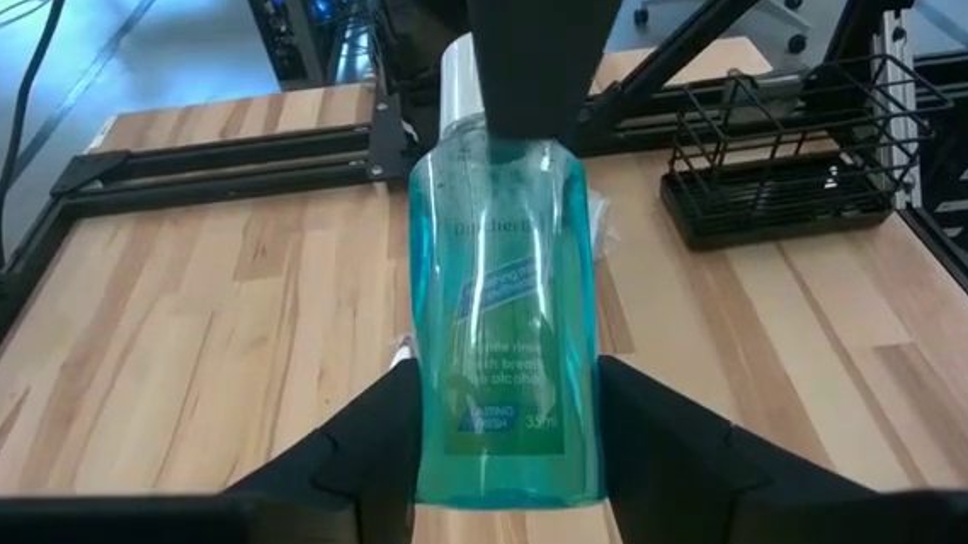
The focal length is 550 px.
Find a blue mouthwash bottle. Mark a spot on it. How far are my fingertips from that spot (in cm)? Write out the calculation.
Where the fingertips would meet: at (512, 378), depth ≈ 11.0 cm
Blue mouthwash bottle: at (501, 262), depth ≈ 9.9 cm
Ahead = object depth − fingertip depth = 9.9 − 11.0 = -1.1 cm
Right of the fingertips ≈ -0.3 cm
Down from the fingertips ≈ -2.3 cm
Distance = √(ahead² + right² + down²) = √((-1.1)² + (-0.3)² + (-2.3)²) = 2.6 cm
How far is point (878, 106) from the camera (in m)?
0.435
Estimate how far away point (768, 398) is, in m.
0.341
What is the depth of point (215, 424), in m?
0.371
